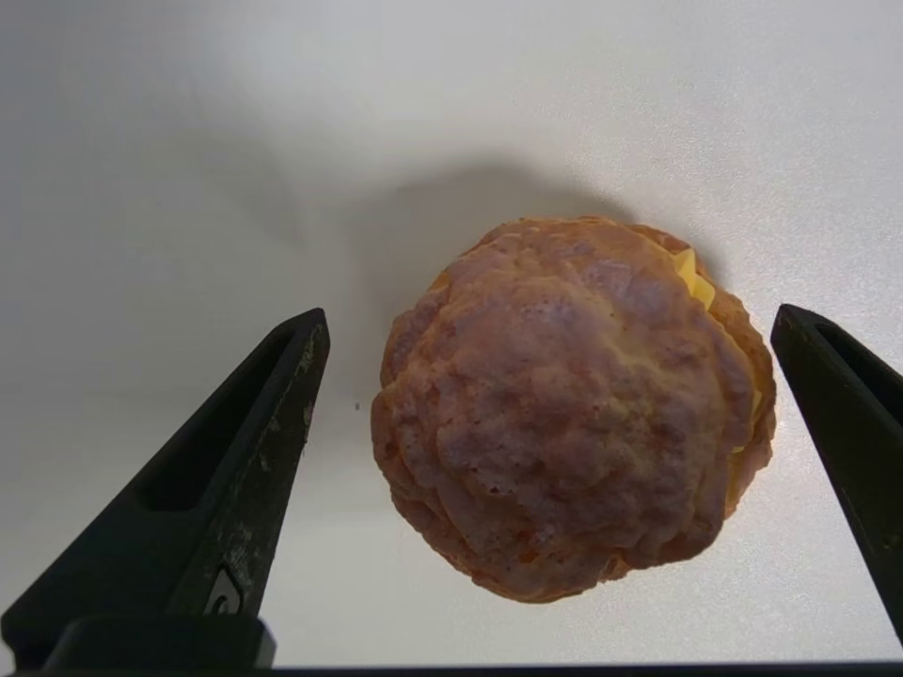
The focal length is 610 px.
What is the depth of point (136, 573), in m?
0.065
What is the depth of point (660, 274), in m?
0.097
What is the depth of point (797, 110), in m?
0.138
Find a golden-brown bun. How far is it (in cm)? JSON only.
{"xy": [563, 419], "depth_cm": 8.8}
